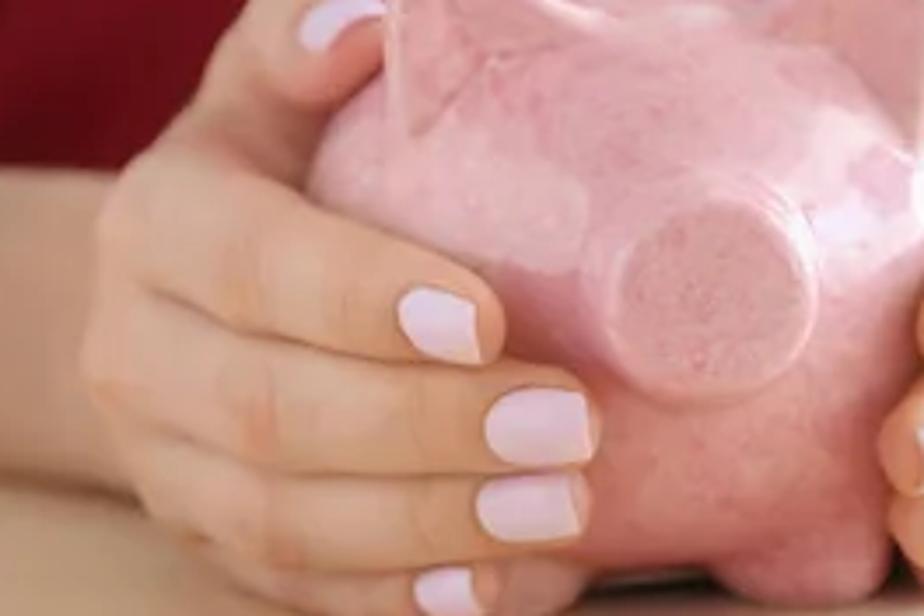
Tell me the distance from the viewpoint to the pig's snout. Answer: In this image, the depth of the pig's snout is roughly 64.4cm.
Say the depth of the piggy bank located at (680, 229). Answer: From where the picture was taken, the piggy bank located at (680, 229) is about 63.9cm away.
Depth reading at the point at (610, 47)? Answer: In this image, the depth of the point at (610, 47) is roughly 66.2cm.
